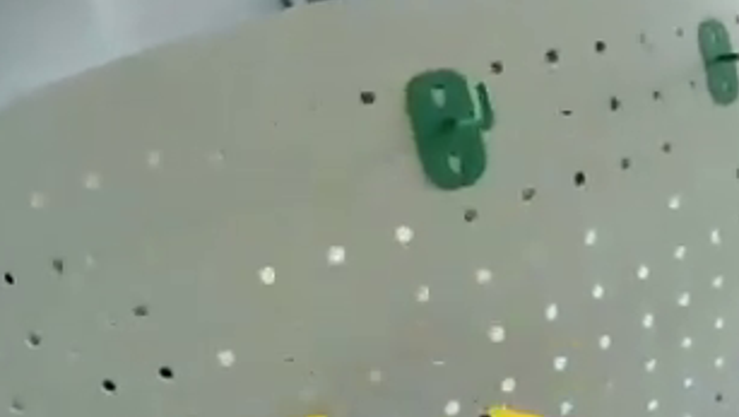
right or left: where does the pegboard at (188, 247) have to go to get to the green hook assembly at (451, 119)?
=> right
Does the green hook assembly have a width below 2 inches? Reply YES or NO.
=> YES
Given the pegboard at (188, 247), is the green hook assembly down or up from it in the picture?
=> up
